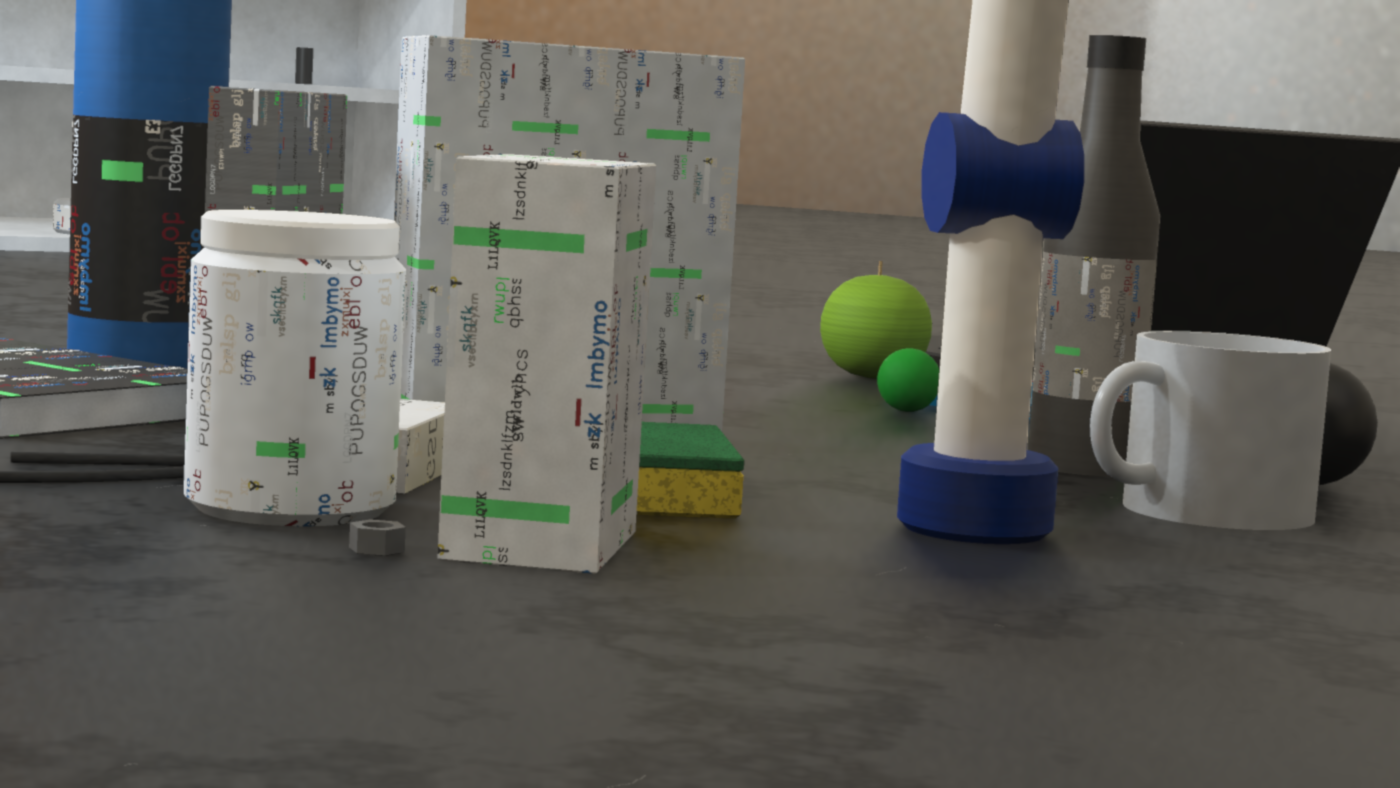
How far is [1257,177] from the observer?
161.9cm

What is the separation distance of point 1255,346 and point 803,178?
3.537 meters

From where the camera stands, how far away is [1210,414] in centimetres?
104.6

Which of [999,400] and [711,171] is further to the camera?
[711,171]

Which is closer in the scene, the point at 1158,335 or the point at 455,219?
the point at 455,219

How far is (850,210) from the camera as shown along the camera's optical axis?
4610 mm

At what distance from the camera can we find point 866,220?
4.241 metres

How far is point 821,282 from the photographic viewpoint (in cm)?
251.1

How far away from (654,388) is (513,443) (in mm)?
314

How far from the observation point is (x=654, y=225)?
45.45 inches

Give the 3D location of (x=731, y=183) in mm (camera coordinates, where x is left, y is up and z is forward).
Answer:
(-16, 109, 1166)

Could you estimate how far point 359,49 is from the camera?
2.720 m

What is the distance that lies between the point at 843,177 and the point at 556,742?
4.030 meters

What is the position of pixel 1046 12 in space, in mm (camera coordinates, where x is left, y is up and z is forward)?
(-146, 161, 949)

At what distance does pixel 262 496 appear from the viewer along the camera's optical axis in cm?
90.8

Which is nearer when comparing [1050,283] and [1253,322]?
[1050,283]

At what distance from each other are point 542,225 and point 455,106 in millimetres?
284
